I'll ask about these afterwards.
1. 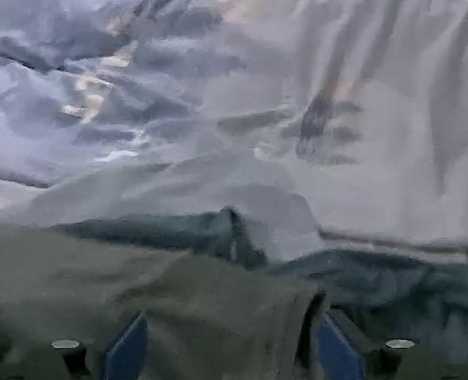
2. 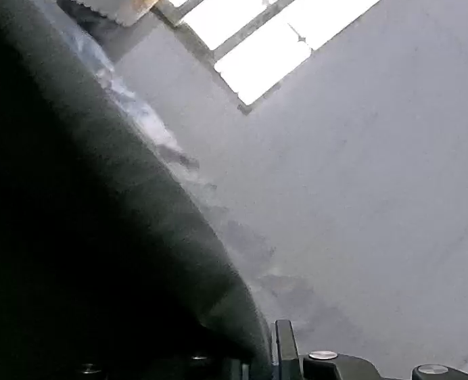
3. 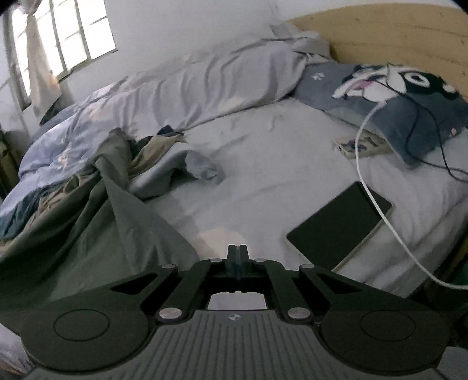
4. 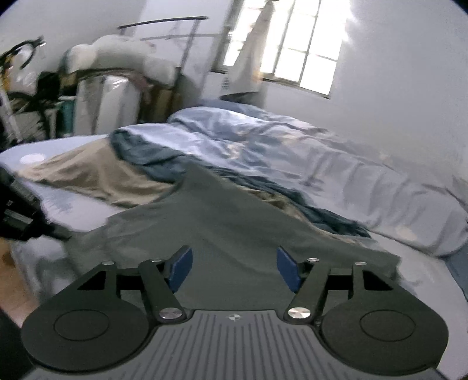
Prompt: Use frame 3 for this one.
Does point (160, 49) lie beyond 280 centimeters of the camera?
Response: No.

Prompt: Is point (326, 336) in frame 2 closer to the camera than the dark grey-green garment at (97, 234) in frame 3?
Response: No.

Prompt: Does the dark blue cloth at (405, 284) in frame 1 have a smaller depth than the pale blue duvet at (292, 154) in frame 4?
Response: Yes.

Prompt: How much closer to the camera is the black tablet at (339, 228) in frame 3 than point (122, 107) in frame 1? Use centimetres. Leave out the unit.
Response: 48.8

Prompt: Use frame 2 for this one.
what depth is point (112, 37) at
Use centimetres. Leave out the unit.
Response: 162.0

